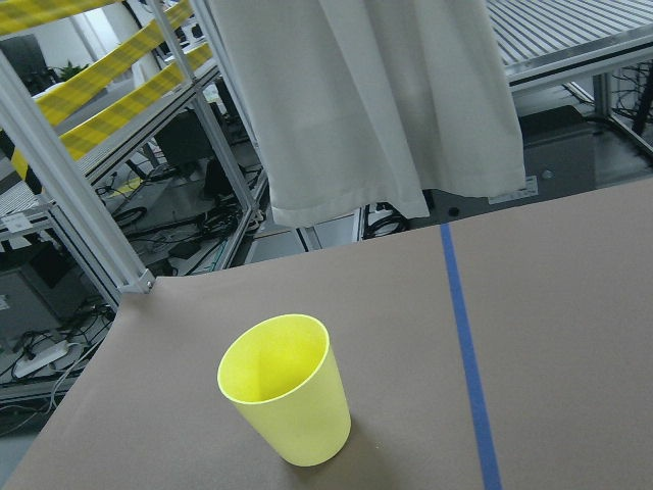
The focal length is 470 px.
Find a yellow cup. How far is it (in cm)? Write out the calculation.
Pixel: (278, 373)
Opposite edges: (247, 331), (346, 439)
Size in pixels = √((346 - 247)² + (439 - 331)²) = 147 px
True size ≈ 10.3 cm
Distance = focal length × true size / size in pixels = 470 × 10.3 / 147 = 32.9 cm
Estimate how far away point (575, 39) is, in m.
0.984
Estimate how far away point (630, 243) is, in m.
0.405
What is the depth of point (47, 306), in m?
1.913
